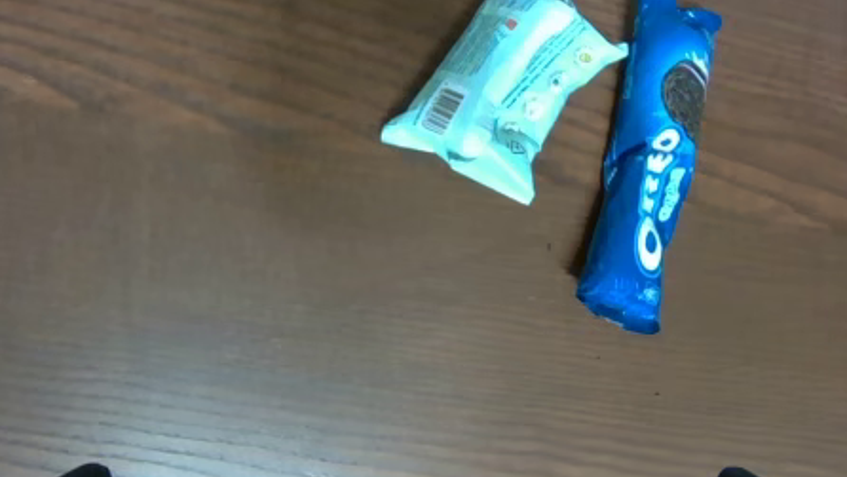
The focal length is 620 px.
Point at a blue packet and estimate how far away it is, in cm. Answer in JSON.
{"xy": [650, 158], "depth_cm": 33.4}
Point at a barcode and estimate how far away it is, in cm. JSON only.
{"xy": [443, 109], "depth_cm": 31.0}
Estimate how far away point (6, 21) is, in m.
0.297
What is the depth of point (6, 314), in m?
0.296
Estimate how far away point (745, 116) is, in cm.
38.3
